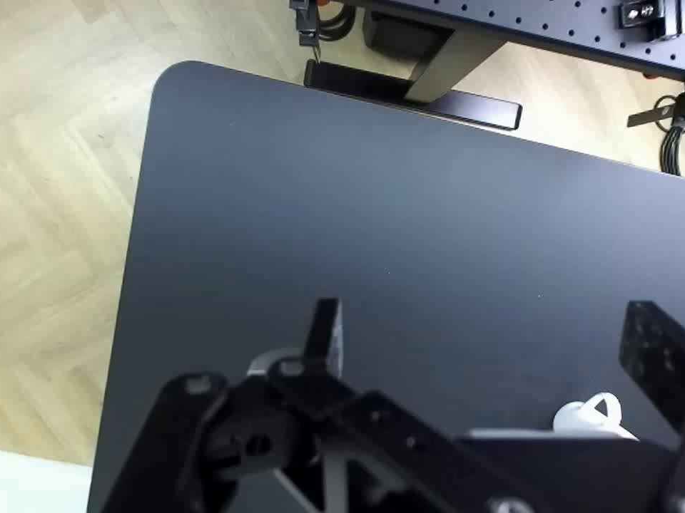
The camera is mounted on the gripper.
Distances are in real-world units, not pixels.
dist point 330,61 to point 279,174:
87 cm
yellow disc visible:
no
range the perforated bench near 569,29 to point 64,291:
146 cm
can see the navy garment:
no
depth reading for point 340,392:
10 cm
